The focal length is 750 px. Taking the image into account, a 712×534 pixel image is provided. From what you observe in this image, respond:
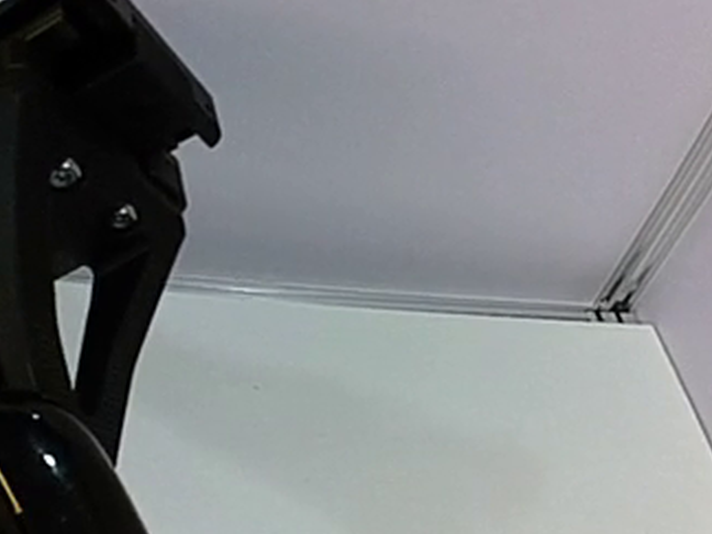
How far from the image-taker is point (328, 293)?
2.499ft

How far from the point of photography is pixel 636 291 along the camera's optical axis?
84.9cm

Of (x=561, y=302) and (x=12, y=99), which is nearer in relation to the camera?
(x=12, y=99)

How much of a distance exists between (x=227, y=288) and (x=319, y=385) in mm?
133

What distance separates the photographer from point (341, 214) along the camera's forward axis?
0.731m

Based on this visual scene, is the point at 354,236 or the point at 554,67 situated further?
the point at 354,236

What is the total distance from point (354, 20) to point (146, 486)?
1.310 ft

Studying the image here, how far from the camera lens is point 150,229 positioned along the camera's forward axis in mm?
168

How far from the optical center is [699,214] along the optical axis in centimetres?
75.2

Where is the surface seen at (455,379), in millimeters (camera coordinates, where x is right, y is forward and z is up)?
(93, 691, -105)

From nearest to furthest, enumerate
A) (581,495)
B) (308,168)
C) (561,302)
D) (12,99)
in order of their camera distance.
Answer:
(12,99)
(581,495)
(308,168)
(561,302)

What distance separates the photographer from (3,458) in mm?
102

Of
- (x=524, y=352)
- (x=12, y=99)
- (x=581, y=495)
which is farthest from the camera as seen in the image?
(x=524, y=352)

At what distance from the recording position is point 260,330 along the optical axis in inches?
26.51

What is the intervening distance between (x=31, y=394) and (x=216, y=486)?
1.487 ft

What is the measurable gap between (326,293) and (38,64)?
2.055 ft

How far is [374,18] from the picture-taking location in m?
0.587

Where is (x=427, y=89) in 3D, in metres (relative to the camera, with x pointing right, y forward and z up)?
(0.062, 0.641, 0.155)

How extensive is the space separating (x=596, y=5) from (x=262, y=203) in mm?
357

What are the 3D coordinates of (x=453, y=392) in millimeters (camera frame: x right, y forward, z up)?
(89, 677, -115)

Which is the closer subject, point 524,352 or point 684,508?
point 684,508

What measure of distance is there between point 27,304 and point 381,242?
2.120ft

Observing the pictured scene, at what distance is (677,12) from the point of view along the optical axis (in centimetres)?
61.1
